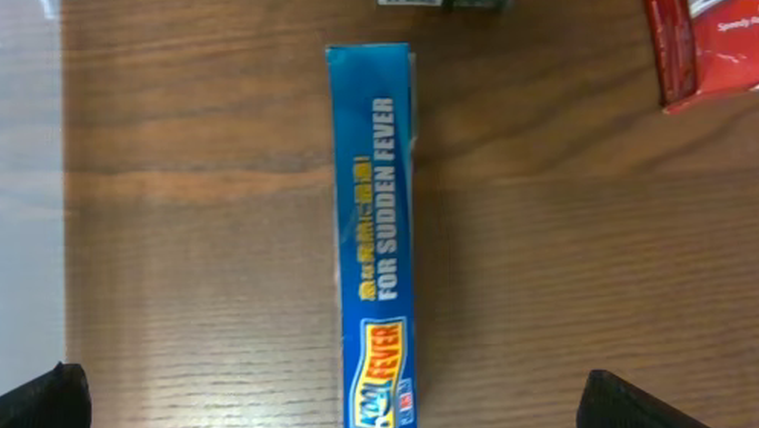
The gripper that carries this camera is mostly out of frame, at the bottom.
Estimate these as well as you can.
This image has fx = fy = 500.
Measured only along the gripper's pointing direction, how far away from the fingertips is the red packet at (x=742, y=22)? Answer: 14.6 cm
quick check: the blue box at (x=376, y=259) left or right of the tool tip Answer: right
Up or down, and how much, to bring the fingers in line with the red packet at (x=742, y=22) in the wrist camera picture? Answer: 6.4 cm up
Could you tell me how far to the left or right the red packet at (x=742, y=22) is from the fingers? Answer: 16.6 cm to the right
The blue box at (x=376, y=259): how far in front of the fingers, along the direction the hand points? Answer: 5.5 cm
